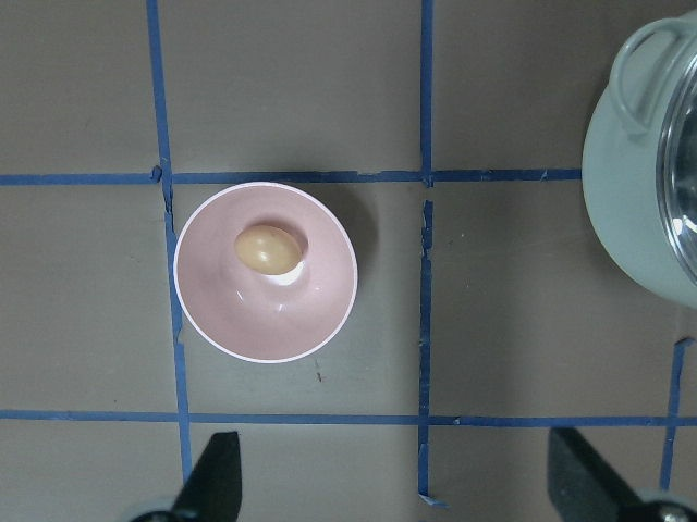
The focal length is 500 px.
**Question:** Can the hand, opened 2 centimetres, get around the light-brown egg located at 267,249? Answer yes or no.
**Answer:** No

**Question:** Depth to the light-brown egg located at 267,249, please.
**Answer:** 44 centimetres

